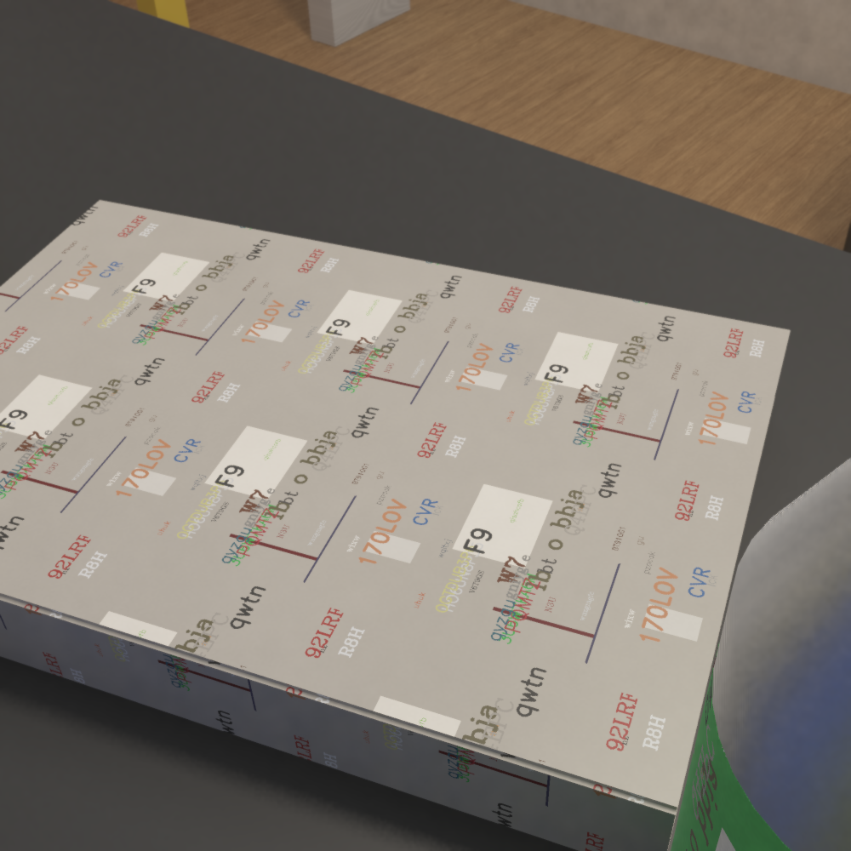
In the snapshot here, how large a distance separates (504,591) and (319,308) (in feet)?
0.37

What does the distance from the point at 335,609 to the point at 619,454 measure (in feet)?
0.26

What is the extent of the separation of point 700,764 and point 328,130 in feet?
1.14

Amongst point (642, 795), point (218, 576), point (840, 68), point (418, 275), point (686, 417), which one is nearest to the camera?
point (642, 795)

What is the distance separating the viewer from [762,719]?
119 mm

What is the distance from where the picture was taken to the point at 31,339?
0.30 metres

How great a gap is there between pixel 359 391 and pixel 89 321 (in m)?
0.08

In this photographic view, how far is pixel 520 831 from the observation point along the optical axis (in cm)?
22.0

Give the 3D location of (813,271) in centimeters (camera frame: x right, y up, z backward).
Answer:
(12.5, 4.9, -36.0)

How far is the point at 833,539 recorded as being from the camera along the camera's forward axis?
0.376ft

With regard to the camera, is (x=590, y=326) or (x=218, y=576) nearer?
(x=218, y=576)

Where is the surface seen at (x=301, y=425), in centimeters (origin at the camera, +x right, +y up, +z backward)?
(-3.0, 0.0, -27.5)

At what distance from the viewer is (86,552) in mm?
246

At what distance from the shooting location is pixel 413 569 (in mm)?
239

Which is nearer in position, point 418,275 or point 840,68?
point 418,275

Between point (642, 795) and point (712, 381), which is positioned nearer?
point (642, 795)

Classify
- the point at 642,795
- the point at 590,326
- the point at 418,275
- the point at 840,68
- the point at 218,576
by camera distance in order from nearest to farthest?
the point at 642,795 < the point at 218,576 < the point at 590,326 < the point at 418,275 < the point at 840,68

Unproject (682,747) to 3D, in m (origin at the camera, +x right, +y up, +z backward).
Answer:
(0.047, -0.059, -0.205)

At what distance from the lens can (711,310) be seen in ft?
1.14

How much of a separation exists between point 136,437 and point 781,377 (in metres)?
0.18

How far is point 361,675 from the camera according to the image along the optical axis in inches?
8.63

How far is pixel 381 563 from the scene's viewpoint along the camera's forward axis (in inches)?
9.48

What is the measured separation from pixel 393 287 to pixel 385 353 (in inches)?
1.20
